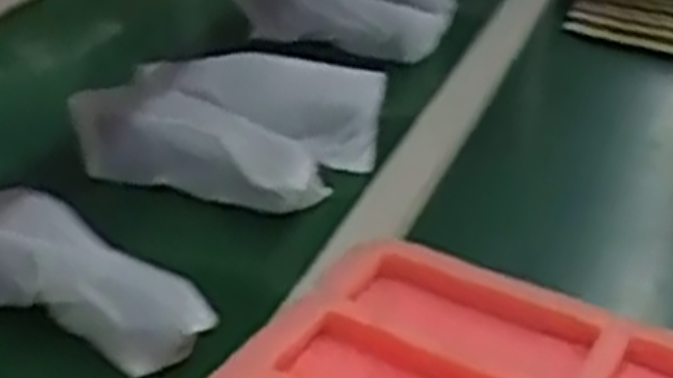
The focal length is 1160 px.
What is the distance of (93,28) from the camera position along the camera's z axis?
4.215 ft

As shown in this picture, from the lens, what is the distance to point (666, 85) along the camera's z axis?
1.146 meters

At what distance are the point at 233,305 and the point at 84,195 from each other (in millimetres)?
132

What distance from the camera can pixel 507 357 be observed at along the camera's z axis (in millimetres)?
652

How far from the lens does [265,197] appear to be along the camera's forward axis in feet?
2.578

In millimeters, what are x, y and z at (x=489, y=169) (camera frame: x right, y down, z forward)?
(184, -23, 1401)

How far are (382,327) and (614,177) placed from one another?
72.8 cm

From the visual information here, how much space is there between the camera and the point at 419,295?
69.8 centimetres

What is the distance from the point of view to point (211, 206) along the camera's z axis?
80.3 cm

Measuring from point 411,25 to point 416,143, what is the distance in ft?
1.319

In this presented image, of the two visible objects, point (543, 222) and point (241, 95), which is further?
point (543, 222)

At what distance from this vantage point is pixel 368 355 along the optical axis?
64.0cm

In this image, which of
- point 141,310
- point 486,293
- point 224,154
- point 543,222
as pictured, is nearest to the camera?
point 141,310

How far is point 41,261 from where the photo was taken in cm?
63.8

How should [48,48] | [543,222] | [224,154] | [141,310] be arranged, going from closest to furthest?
[141,310], [224,154], [48,48], [543,222]

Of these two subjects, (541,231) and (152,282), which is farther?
(541,231)

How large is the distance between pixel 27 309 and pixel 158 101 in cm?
19.8

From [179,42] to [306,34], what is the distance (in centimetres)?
40.8

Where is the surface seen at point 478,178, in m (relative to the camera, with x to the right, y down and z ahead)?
(0.173, -0.012, 1.422)

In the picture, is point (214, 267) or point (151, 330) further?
point (214, 267)

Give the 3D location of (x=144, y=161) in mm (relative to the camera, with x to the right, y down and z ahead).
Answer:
(-132, -19, 797)

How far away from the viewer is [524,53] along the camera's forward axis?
1.194 meters

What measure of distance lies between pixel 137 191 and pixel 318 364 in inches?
9.69
